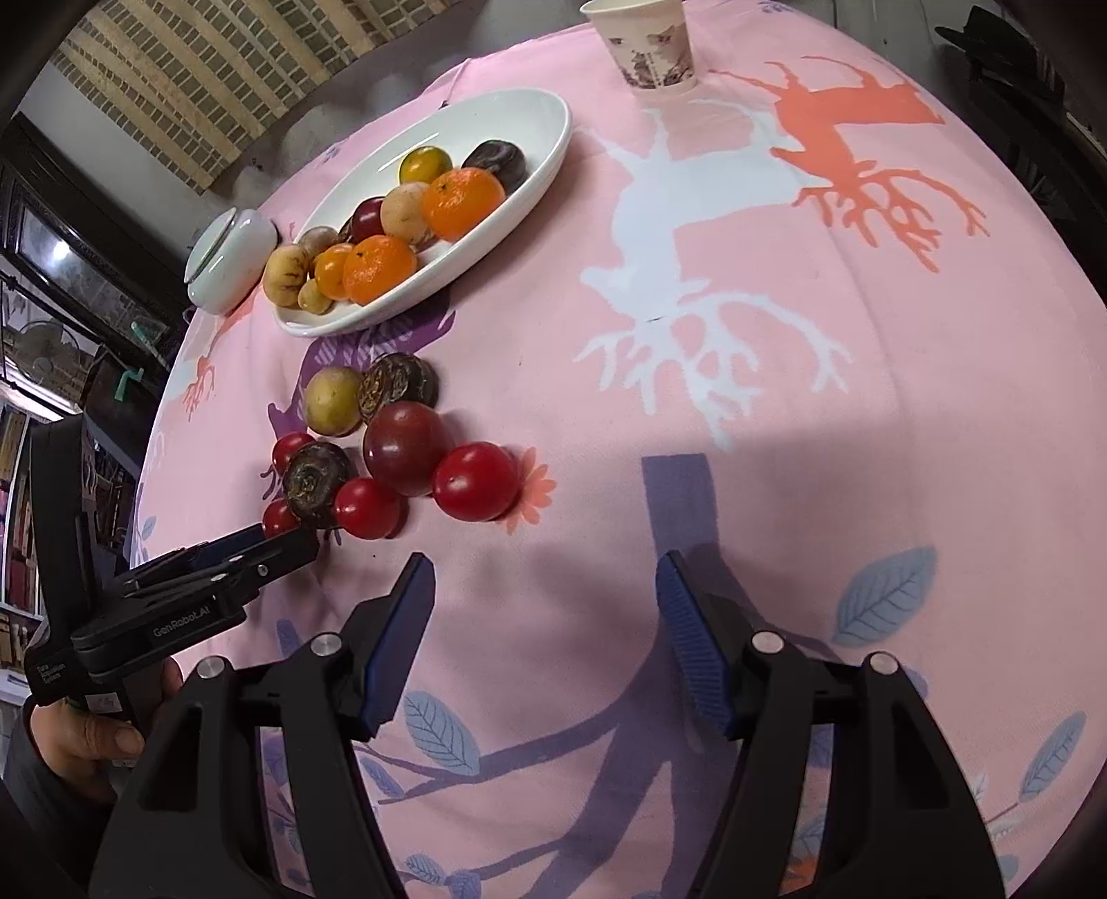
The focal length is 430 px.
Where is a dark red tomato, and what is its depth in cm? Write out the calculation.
Location: (478, 476)
Edge pixels: (433, 481), (519, 481)
Span in the image = 519 − 433 = 86 px
Real span ≈ 3.2 cm
Depth = focal length × real span ÷ span in the image = 430 × 3.2 ÷ 86 = 16.0 cm
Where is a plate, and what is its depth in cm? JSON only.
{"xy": [528, 117], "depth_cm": 24.1}
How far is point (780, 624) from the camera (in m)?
0.114
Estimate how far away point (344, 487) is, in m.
0.171
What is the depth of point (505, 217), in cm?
18.5
